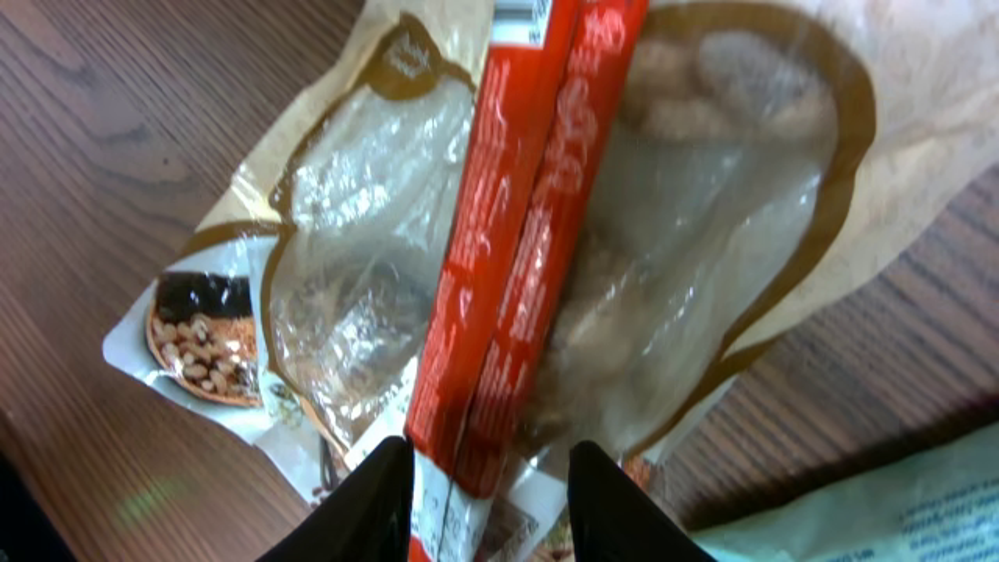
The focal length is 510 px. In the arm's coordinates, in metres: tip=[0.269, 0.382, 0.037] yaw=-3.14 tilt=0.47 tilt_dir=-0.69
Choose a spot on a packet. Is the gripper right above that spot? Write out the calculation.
Packet: pixel (803, 133)
Going straight down, the gripper lands at: (493, 465)
Gap right in the picture ~ 0.050 m
Gap up in the picture ~ 0.062 m
Picture right, in the arm's axes = (cos(yaw), sin(yaw)) = (cos(-3.14), sin(-3.14)) = (-1.000, -0.002)
Picture up, in the arm's axes = (-sin(yaw), cos(yaw)) = (0.002, -1.000)
Move = gap right * picture right + gap up * picture up = 0.050 * (-1.000, -0.002) + 0.062 * (0.002, -1.000) = (-0.050, -0.062) m
Goal = tip + move = (0.269, 0.382) + (-0.050, -0.062) = (0.219, 0.320) m
Length of the move = sqrt((-0.050)**2 + (-0.062)**2) = 0.080 m
Lined up (within 0.02 m)? 0.080 >= 0.02, so no
